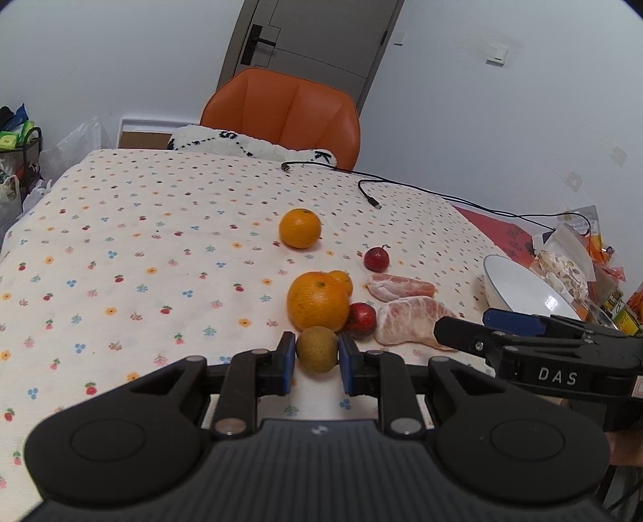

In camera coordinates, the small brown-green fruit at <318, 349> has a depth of 15.0 centimeters.
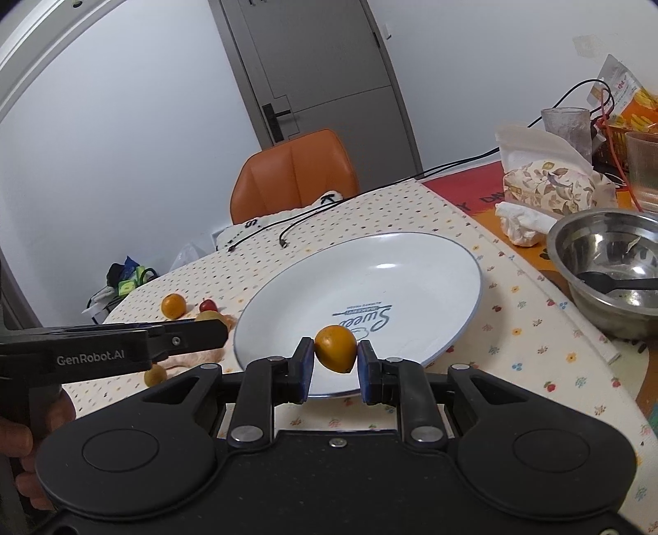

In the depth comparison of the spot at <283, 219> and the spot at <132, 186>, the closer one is the spot at <283, 219>.
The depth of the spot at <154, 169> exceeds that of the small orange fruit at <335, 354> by 145.4 centimeters.
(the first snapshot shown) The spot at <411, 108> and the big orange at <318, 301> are 150.0 centimeters apart.
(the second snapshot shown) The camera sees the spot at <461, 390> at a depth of 7.5 centimeters.
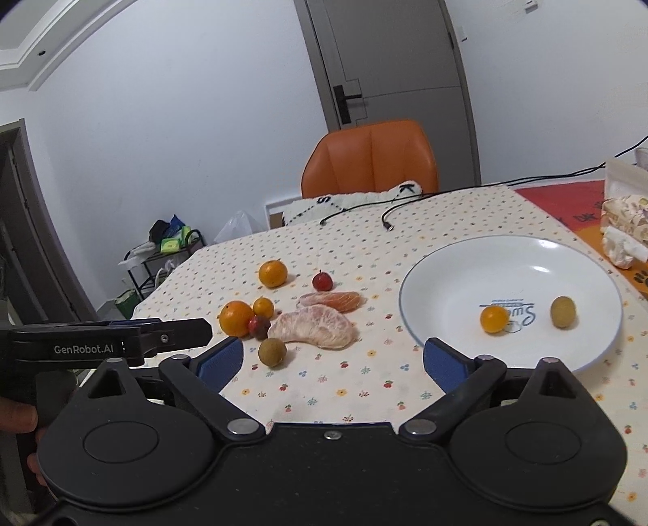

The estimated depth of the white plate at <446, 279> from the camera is 29.7 centimeters.
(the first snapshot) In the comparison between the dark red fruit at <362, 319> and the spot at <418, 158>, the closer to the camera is the dark red fruit at <362, 319>.
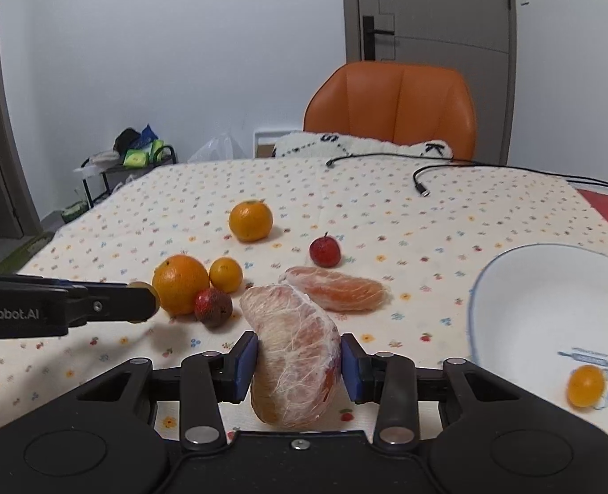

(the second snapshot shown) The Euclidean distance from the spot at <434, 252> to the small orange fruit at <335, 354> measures 17.2 centimeters.
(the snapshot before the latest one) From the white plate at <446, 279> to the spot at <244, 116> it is 173.8 centimeters.
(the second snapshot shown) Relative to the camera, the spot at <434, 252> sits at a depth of 27.4 centimeters.
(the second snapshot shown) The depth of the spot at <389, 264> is 31.0 centimeters.
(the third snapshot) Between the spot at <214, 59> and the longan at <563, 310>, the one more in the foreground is the longan at <563, 310>.
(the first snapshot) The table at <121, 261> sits 18.8 centimeters from the camera.
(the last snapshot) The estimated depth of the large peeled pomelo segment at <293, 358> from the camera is 12.3 centimeters.
